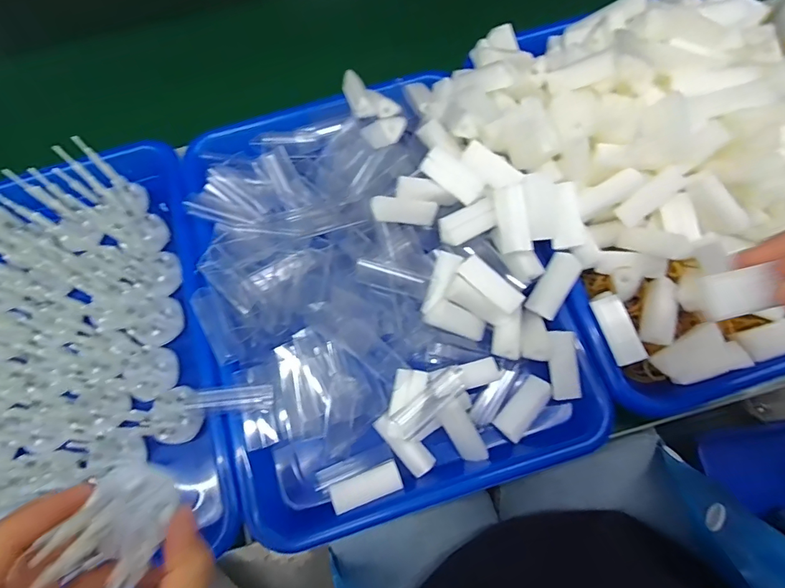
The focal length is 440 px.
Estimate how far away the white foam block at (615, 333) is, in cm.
29.7
